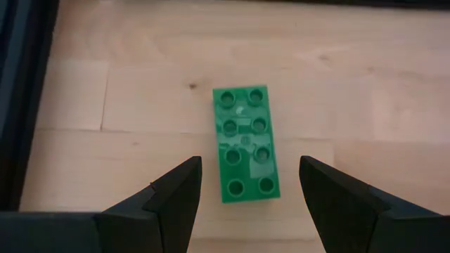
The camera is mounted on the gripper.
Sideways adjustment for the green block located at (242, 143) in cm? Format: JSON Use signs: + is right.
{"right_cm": -0.1}

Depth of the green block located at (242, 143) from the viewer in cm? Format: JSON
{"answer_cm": 13.1}

